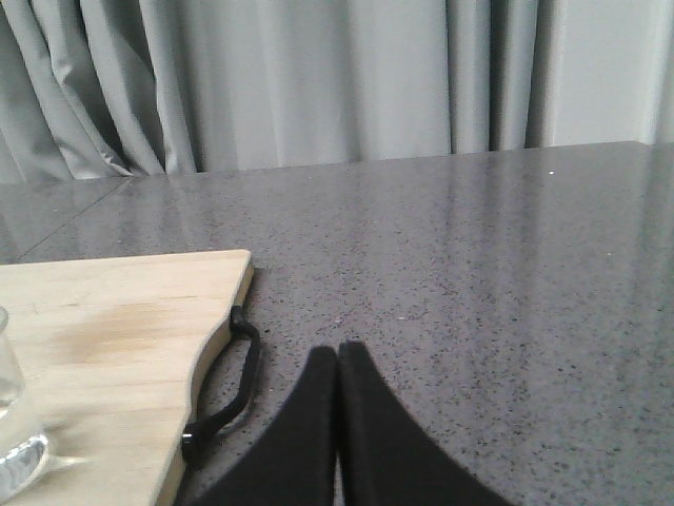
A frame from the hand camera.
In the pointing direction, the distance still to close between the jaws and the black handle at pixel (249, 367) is 0.13 metres.
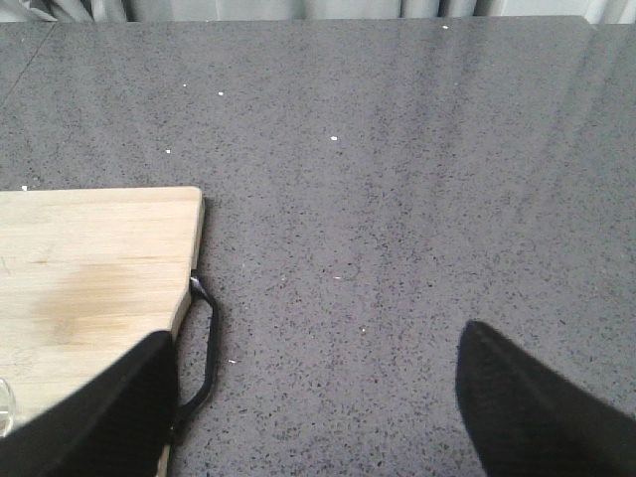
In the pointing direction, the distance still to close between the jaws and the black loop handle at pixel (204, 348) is 0.17 metres.
